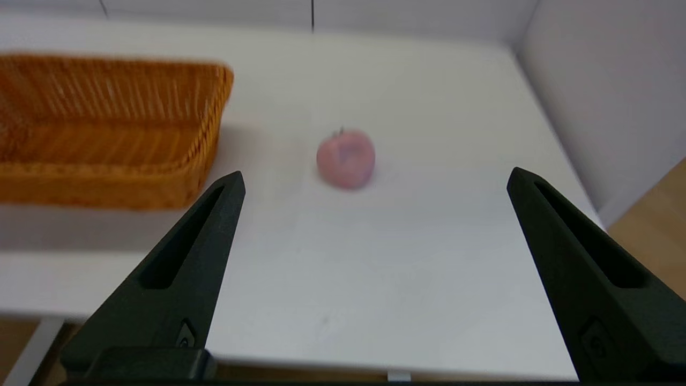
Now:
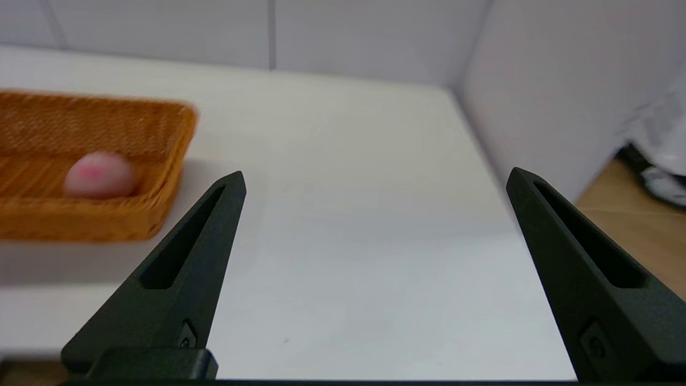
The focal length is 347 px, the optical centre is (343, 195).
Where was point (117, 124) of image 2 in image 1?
[152, 87]
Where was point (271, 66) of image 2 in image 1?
[313, 27]
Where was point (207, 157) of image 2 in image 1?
[244, 122]
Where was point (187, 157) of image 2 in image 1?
[224, 122]
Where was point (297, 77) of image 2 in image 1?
[338, 37]
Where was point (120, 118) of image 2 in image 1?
[155, 80]
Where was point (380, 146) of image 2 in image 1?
[429, 111]
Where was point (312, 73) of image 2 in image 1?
[355, 32]
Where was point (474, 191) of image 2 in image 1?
[537, 162]
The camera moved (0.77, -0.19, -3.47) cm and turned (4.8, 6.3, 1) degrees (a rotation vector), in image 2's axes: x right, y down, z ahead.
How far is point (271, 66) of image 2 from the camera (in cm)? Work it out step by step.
Match in image 1: (313, 27)
Lens distortion: small
Corrected for the turn = (313, 27) rotated by (-4.8, -6.3, -1) degrees = (273, 60)
Parallax in y = 60 − 66 = -6 px, too small to triangulate
Depth by eye ≈ 69.5 cm
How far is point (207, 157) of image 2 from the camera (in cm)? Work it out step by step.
Match in image 1: (244, 122)
Lens distortion: small
Corrected for the turn = (244, 122) rotated by (-4.8, -6.3, -1) degrees = (202, 152)
Parallax in x = 202 − 207 = -5 px, too small to triangulate
Depth by eye ≈ 48.3 cm
